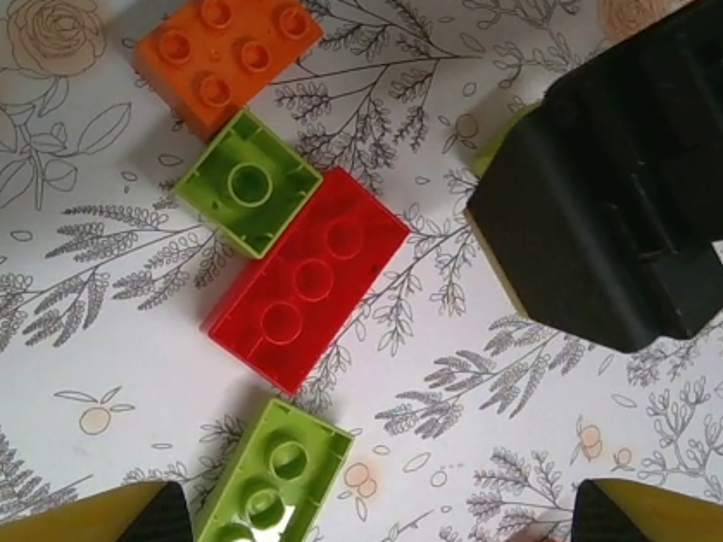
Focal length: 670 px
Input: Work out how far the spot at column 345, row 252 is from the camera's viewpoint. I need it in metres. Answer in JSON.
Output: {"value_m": 0.206}
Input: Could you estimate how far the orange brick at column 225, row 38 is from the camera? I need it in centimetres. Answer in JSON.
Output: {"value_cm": 19.5}
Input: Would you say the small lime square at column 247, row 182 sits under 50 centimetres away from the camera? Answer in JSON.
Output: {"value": true}
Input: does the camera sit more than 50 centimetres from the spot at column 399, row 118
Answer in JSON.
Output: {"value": false}
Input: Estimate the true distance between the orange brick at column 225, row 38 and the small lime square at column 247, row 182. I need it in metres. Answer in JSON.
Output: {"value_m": 0.042}
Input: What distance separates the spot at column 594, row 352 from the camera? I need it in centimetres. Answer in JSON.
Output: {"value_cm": 26.9}
